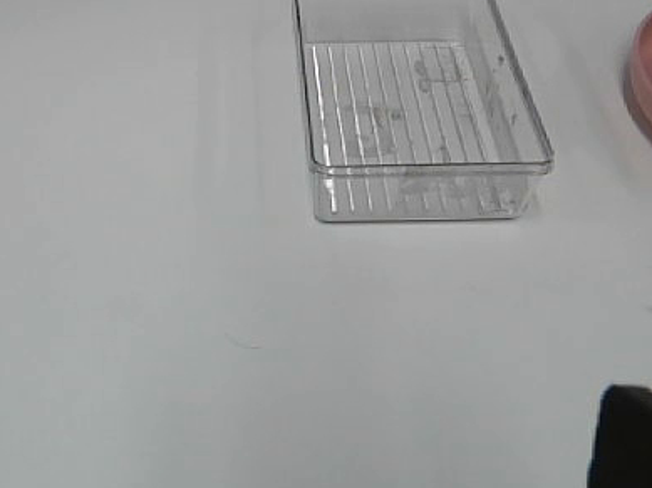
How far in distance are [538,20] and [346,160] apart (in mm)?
213

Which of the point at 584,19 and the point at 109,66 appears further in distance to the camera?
the point at 584,19

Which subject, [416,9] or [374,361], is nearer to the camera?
[374,361]

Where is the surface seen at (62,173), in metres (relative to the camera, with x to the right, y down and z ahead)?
(-0.159, -0.042, 0.489)

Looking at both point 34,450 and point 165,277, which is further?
point 165,277

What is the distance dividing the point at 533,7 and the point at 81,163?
1.178ft

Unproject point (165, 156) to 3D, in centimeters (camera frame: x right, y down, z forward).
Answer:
(-10.0, -5.4, 50.5)

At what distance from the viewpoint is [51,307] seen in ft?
1.394

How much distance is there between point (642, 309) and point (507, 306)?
71mm

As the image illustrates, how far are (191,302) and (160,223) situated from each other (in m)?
0.060

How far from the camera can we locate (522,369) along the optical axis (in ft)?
1.392

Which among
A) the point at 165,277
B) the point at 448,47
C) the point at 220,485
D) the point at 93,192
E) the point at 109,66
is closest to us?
the point at 220,485

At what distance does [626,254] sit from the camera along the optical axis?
1.581 ft

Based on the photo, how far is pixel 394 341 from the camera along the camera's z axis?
429 mm

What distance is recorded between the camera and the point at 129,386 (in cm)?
39.8

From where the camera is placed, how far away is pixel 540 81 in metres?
0.580

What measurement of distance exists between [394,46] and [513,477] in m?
0.325

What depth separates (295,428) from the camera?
0.391 meters

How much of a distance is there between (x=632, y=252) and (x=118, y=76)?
1.119ft

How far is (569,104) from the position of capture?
1.856 feet

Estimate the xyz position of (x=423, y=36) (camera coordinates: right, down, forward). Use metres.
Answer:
(0.069, -0.149, 0.599)

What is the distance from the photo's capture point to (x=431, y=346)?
429 mm

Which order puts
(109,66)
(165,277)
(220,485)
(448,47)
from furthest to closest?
(448,47)
(109,66)
(165,277)
(220,485)
